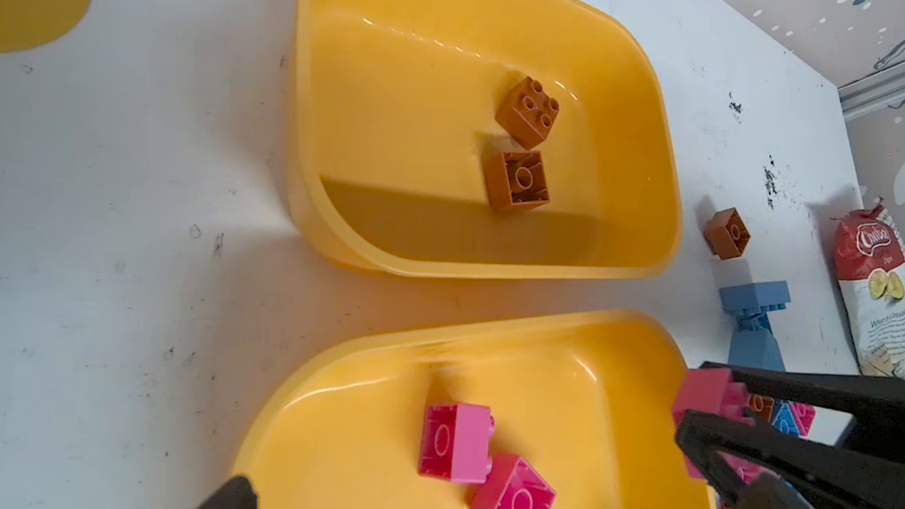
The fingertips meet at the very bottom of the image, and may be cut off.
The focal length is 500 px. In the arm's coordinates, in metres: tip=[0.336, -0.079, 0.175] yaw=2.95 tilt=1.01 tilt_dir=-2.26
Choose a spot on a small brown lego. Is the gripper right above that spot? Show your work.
Small brown lego: at (528, 110)
Where the gripper would land: (277, 454)
Error right in the image ≈ 0.119 m
Error up in the image ≈ 0.186 m
Image right, in the arm's axes = (cos(yaw), sin(yaw)) = (cos(2.95), sin(2.95)) = (-0.982, 0.190)
Image up, in the arm's axes = (-sin(yaw), cos(yaw)) = (-0.190, -0.982)
Move = error right × image right + error up × image up = 0.119 × (-0.982, 0.190) + 0.186 × (-0.190, -0.982) = (-0.152, -0.160) m
Target = tip + move = (0.336, -0.079) + (-0.152, -0.160) = (0.184, -0.239) m
Distance to move = √((-0.152)² + (-0.160)²) = 0.221 m
Lined up (within 0.02 m)? 0.221 ≥ 0.02, so no
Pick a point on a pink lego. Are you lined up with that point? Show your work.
Pink lego: at (459, 425)
Where the gripper would land: (277, 454)
Error right in the image ≈ 0.070 m
Error up in the image ≈ 0.011 m
Image right, in the arm's axes = (cos(yaw), sin(yaw)) = (cos(2.95), sin(2.95)) = (-0.982, 0.190)
Image up, in the arm's axes = (-sin(yaw), cos(yaw)) = (-0.190, -0.982)
Move = error right × image right + error up × image up = 0.070 × (-0.982, 0.190) + 0.011 × (-0.190, -0.982) = (-0.071, 0.002) m
Target = tip + move = (0.336, -0.079) + (-0.071, 0.002) = (0.265, -0.077) m
Distance to move = √((-0.071)² + 0.002²) = 0.071 m
Lined up (within 0.02 m)? 0.071 ≥ 0.02, so no
